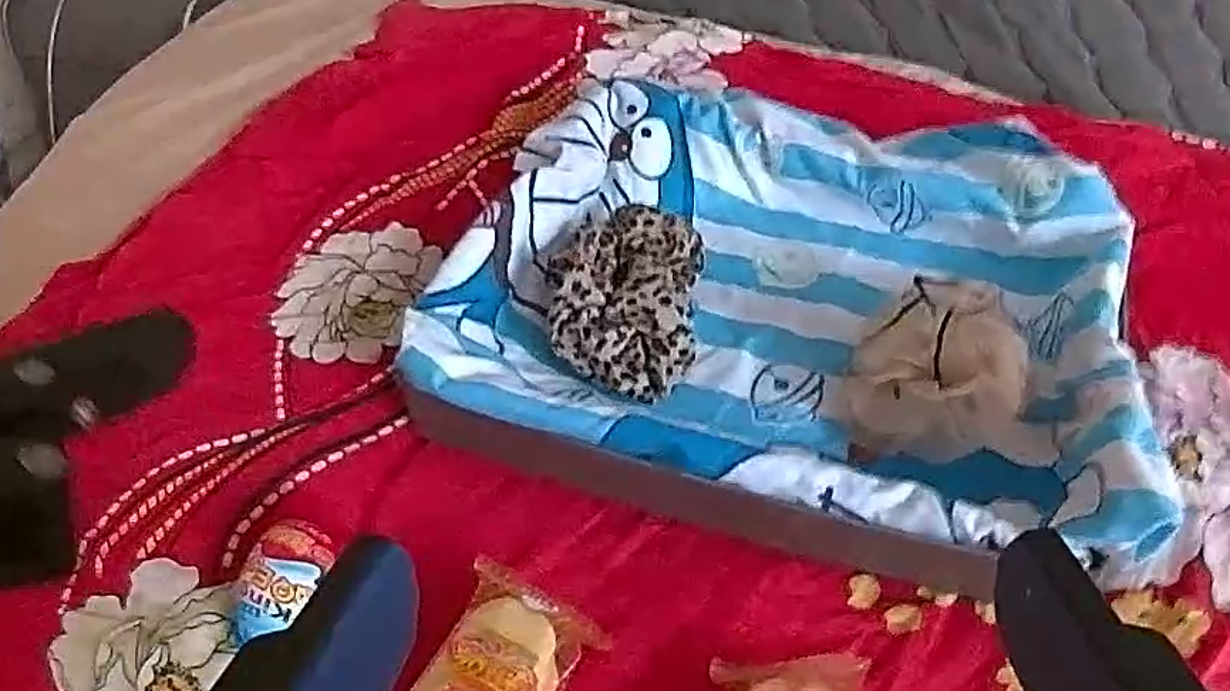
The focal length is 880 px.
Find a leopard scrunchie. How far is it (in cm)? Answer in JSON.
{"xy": [624, 296], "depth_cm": 40.5}
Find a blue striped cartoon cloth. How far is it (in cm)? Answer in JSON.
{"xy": [863, 239], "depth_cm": 45.3}
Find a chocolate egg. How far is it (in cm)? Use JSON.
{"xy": [283, 573], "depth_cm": 30.0}
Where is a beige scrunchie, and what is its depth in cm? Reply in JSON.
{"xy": [942, 381], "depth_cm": 37.0}
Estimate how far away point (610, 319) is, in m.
0.398
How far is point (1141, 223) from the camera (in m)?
0.467
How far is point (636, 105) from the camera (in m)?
0.483
